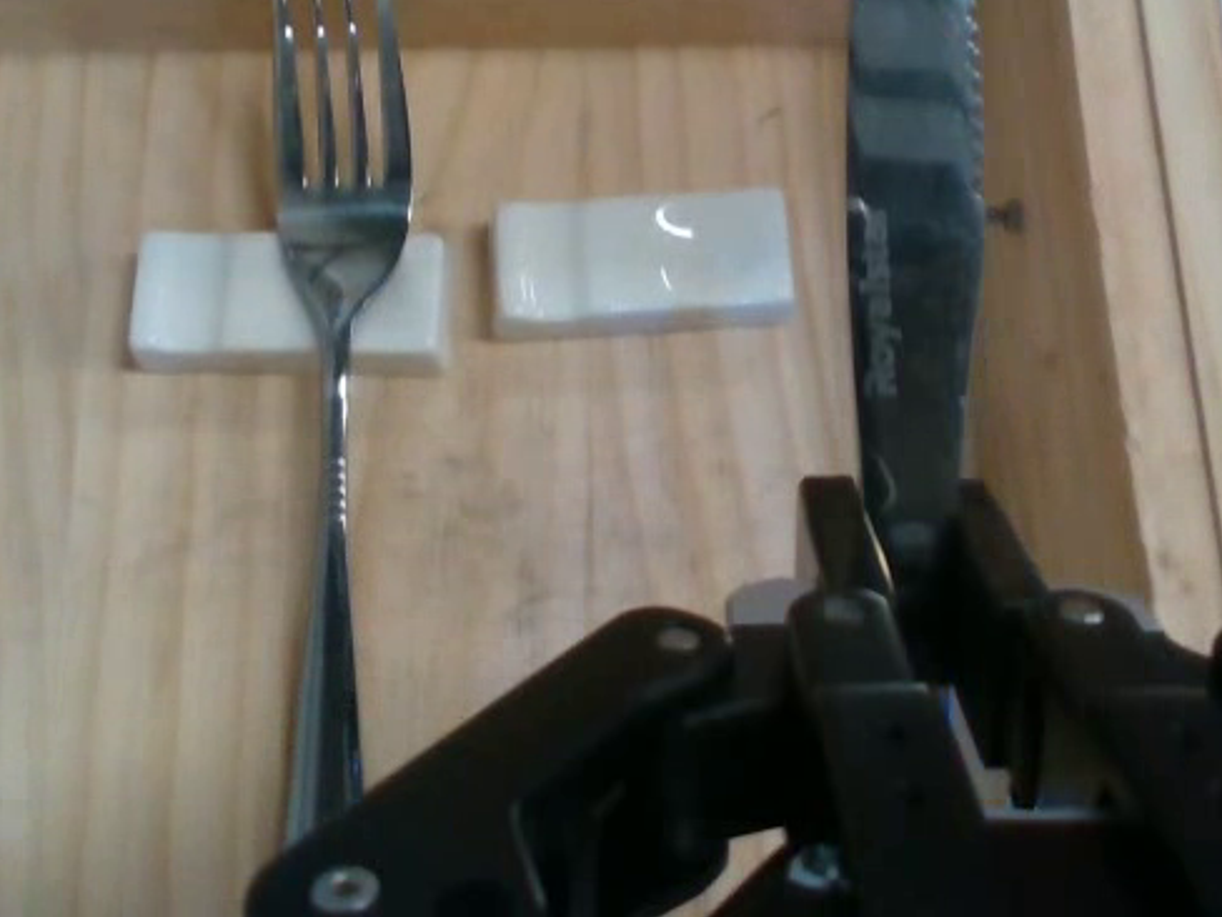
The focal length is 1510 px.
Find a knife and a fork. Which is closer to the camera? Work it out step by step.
Knife: pixel (915, 211), depth: about 17.0 cm
Fork: pixel (341, 219), depth: about 37.0 cm
Compare the depths: 17.0 < 37.0
Closer to the camera: knife
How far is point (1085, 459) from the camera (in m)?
0.314
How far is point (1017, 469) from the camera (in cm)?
35.7
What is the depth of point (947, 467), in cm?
17.3
